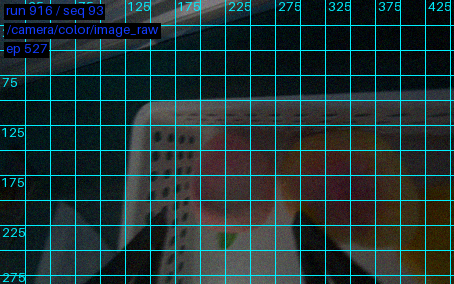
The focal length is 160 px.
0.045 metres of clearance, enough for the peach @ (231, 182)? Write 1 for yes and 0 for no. 0
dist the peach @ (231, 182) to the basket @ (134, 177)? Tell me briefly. From the peach @ (231, 182) to the basket @ (134, 177) it is 0.071 metres.
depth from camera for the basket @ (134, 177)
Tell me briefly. The distance from the camera to the basket @ (134, 177) is 0.116 metres.
